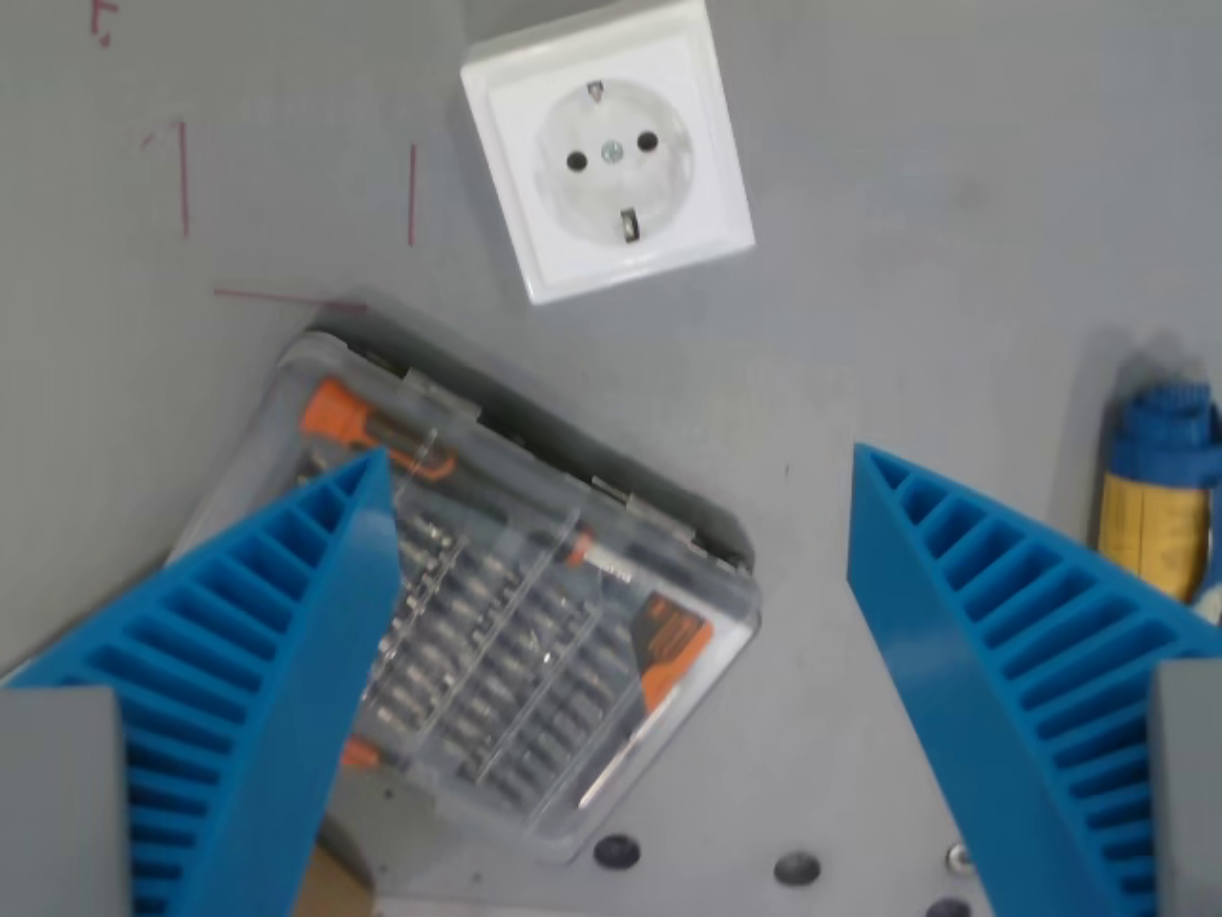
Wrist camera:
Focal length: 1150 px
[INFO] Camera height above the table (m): 0.342
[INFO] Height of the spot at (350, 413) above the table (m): 0.020
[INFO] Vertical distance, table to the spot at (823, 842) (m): 0.000
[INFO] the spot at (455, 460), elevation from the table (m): 0.020
